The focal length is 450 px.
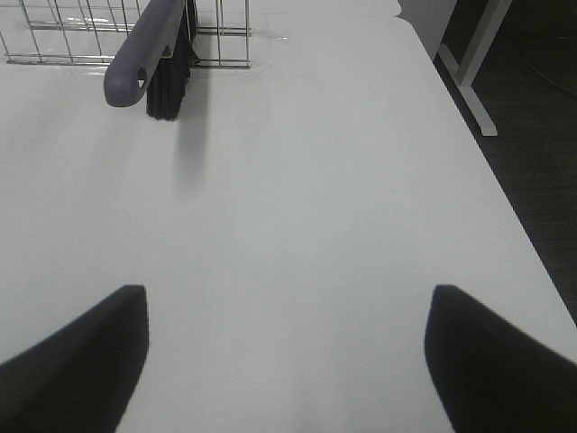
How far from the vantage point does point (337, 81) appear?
0.595 metres

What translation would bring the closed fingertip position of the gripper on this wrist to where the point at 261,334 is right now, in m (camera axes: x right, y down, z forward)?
(-0.022, 0.076, 0.244)

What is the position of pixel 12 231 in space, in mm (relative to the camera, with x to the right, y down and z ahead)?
(-247, 27, 408)

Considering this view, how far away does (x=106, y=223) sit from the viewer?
422 millimetres

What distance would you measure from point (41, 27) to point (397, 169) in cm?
51.1

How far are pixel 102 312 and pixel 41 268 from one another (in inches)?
13.28

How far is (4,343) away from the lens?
345 mm

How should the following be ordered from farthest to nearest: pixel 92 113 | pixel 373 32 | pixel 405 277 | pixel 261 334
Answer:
pixel 373 32
pixel 92 113
pixel 405 277
pixel 261 334

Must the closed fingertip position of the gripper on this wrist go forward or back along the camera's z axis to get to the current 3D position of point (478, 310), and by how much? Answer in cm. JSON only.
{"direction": "back", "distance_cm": 1.8}

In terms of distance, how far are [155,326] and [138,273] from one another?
2.06 inches

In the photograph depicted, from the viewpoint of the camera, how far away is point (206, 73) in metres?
0.584

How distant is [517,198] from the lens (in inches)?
56.00

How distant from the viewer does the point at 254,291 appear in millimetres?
388

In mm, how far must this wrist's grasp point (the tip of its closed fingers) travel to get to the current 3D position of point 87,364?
52

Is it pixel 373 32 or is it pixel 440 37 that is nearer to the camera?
pixel 373 32

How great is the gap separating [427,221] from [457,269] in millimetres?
57

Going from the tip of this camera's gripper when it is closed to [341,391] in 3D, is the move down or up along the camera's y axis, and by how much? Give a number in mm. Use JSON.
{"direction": "down", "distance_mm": 111}

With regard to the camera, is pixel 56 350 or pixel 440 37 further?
pixel 440 37

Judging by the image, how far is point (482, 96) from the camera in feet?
5.772

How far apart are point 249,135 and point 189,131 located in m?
0.067

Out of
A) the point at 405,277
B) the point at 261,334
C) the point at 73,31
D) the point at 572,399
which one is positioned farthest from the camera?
the point at 73,31

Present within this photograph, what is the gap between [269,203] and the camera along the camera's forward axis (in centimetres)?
45.3

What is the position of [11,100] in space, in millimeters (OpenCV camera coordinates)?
(-316, -114, 519)

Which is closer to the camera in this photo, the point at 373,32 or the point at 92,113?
the point at 92,113

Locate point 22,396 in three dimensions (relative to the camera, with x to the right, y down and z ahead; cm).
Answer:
(-4.0, 2.9, 6.8)

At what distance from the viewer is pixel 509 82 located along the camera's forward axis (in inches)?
72.31

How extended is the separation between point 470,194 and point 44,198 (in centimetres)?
42.9
